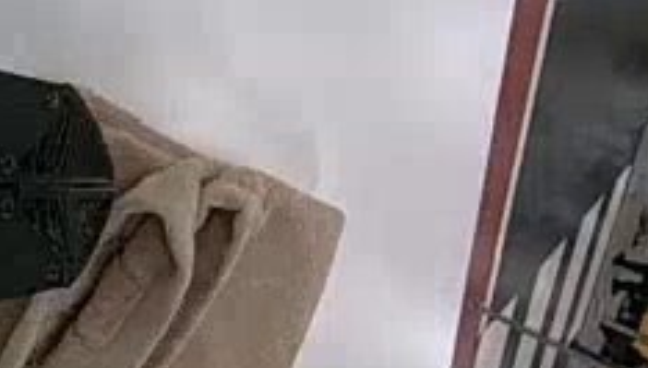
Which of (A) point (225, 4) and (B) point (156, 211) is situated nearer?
(B) point (156, 211)

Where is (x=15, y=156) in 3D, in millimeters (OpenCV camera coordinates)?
(-74, -7, 143)

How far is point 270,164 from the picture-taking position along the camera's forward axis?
0.347 meters

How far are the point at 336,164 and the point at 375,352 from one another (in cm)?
23.7

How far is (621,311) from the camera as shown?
734.7 centimetres

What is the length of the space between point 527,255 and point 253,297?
4096 mm

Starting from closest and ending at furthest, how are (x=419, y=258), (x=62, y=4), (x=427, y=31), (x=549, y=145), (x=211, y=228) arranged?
1. (x=62, y=4)
2. (x=211, y=228)
3. (x=427, y=31)
4. (x=419, y=258)
5. (x=549, y=145)

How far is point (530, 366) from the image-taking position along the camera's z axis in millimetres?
5332

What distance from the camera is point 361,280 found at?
0.486 m

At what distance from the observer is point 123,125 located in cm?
24.6

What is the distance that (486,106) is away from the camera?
1.866 ft

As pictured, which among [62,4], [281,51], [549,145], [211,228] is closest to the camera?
[62,4]

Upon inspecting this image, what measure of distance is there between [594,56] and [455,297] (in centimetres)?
369.1

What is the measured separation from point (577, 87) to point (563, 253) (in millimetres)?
1617

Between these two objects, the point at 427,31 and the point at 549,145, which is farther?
the point at 549,145

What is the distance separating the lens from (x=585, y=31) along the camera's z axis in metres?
3.598

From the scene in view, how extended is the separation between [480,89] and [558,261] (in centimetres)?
471.0

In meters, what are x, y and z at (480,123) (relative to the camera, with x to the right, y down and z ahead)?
(0.149, -0.058, 0.575)

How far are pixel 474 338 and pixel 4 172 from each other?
384.3 centimetres

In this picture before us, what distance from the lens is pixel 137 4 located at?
24.4 centimetres

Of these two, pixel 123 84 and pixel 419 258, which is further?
pixel 419 258

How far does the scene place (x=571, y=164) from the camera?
4273 mm

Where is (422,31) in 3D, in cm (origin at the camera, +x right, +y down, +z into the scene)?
(7.0, -10.9, 43.1)
